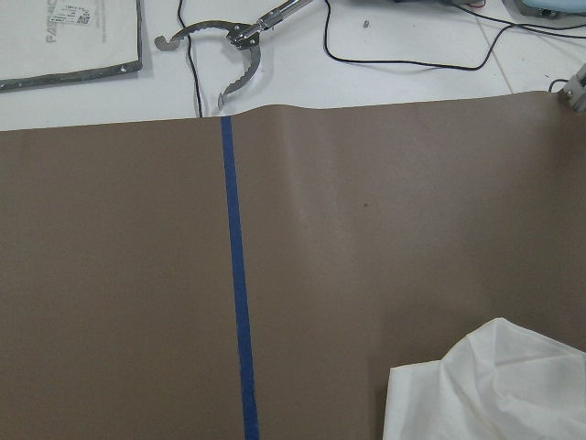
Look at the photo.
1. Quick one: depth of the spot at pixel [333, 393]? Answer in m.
It's 0.317 m away.
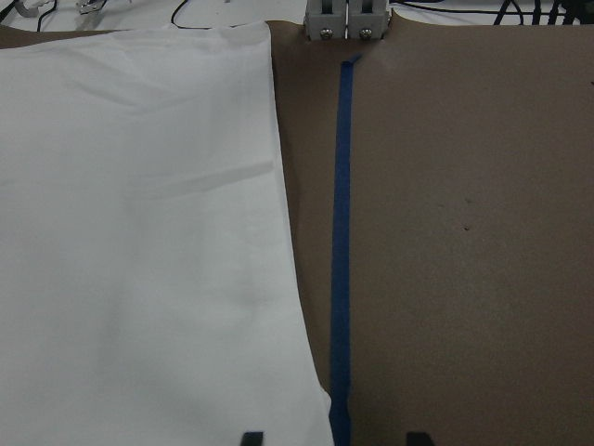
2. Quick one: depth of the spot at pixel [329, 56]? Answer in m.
It's 0.360 m away.
